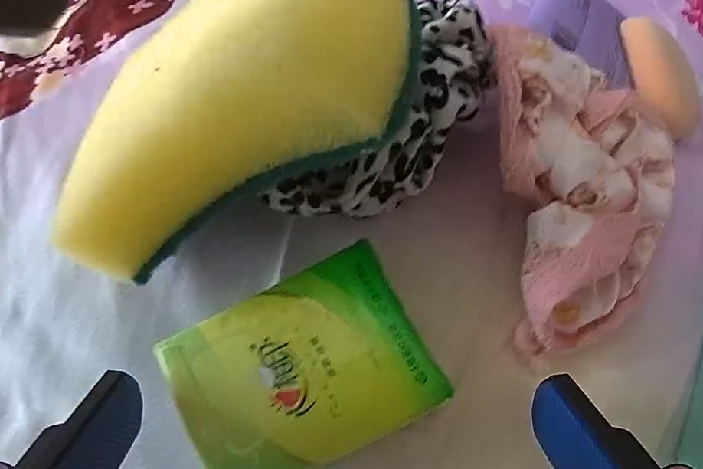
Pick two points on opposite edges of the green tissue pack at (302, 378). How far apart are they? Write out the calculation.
Actual size ≈ 4.6 cm
Opposite edges: (260, 294), (343, 458)
Size in pixels = sqrt((343 - 260)^2 + (458 - 294)^2) = 184 px
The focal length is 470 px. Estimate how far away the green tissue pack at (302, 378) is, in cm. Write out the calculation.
Distance from the camera = focal length * actual size / size in pixels = 470 * 4.6 / 184 = 11.8 cm
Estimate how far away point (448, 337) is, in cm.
13.1
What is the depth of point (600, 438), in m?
0.07
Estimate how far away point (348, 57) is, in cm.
7.5
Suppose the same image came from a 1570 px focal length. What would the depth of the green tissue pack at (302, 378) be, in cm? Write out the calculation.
Distance from the camera = focal length * actual size / size in pixels = 1570 * 4.6 / 184 = 39.2 cm
